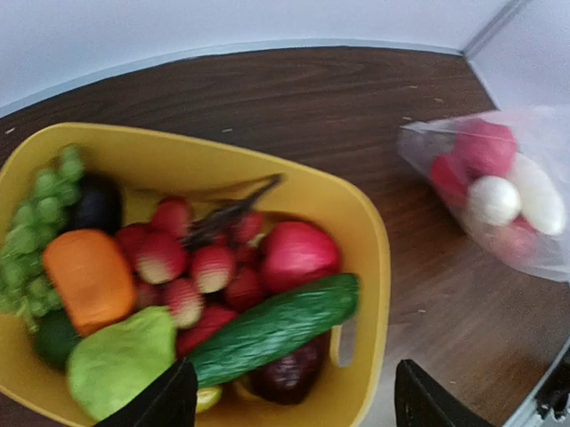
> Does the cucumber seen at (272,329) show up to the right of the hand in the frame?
no
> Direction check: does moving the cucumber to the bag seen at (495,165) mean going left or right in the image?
right
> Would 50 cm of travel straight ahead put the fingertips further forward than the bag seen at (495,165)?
yes
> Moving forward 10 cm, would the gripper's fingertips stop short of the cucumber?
no
